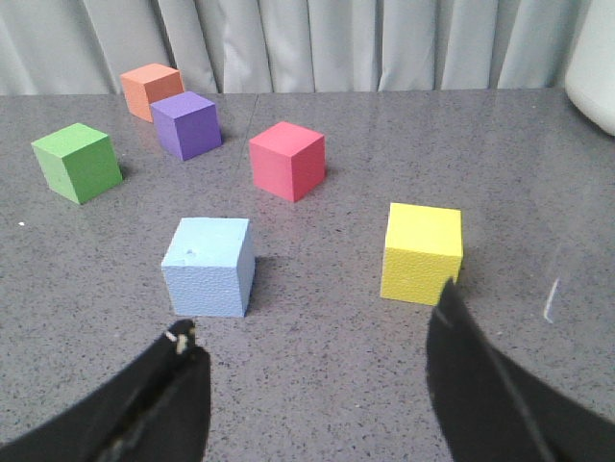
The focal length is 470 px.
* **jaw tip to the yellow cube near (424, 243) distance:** 278 millimetres.
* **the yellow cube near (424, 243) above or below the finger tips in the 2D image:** Above.
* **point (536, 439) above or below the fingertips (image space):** Below.
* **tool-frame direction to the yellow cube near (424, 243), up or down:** Down.
